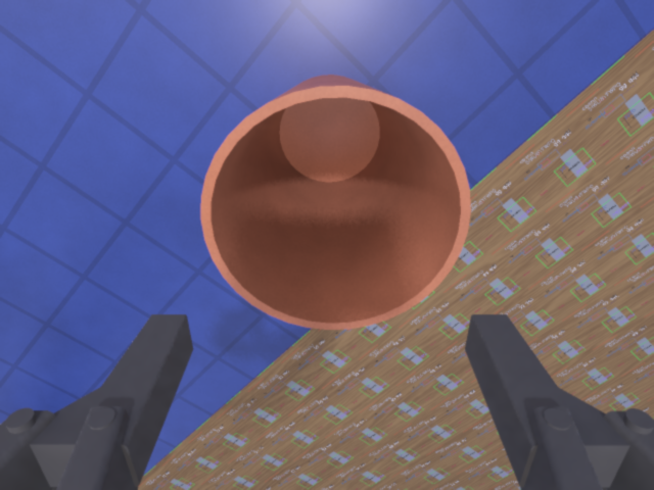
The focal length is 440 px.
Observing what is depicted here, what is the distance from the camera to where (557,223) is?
1.11m

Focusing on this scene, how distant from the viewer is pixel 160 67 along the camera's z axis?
0.21m

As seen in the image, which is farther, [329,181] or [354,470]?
[354,470]

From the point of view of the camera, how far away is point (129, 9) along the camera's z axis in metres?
0.20

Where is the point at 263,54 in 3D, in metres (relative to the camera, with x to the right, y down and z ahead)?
(-0.031, -0.092, 0.211)

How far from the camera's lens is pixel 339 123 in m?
0.22

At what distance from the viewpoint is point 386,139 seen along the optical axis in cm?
21.3

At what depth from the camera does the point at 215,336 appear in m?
0.29

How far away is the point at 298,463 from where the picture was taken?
156.7 cm

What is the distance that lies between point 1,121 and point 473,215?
40.24 inches

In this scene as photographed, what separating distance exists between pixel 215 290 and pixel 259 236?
12.1cm

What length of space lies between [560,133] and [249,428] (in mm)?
1267

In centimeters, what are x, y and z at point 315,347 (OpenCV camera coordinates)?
(-3.5, 30.5, 130.1)

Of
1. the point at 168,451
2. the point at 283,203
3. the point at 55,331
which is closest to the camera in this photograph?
the point at 283,203

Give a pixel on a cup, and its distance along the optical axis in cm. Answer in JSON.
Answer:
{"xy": [335, 205], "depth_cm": 21.8}

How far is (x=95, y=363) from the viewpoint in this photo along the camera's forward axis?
306mm

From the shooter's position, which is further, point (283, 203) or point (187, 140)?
point (187, 140)

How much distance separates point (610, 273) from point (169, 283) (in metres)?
1.26
